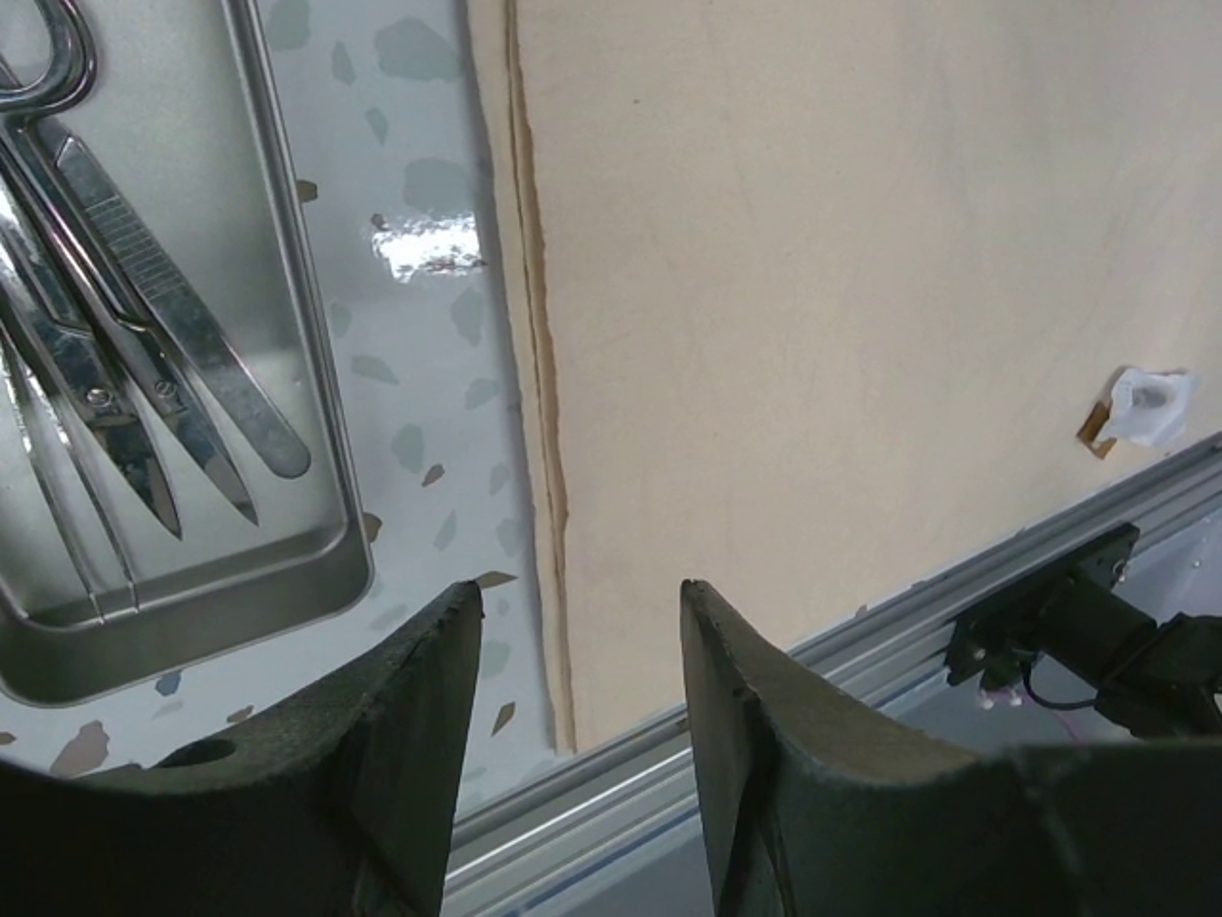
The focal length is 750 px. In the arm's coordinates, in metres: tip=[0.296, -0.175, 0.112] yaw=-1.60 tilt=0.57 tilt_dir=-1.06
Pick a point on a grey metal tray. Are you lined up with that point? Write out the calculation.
Grey metal tray: at (180, 119)
Where the gripper would land: (428, 389)
Gap right in the image ≈ -0.046 m
Gap up in the image ≈ 0.078 m
Image right, in the arm's axes = (cos(yaw), sin(yaw)) = (cos(-1.60), sin(-1.60)) = (-0.029, -1.000)
Image up, in the arm's axes = (-sin(yaw), cos(yaw)) = (1.000, -0.029)
Move = gap right × image right + gap up × image up = -0.046 × (-0.029, -1.000) + 0.078 × (1.000, -0.029) = (0.079, 0.044) m
New position = tip + move = (0.296, -0.175) + (0.079, 0.044) = (0.375, -0.131) m
Length of the move = √(0.079² + 0.044²) = 0.090 m
Lined up (within 0.02 m)? 0.090 ≥ 0.02, so no
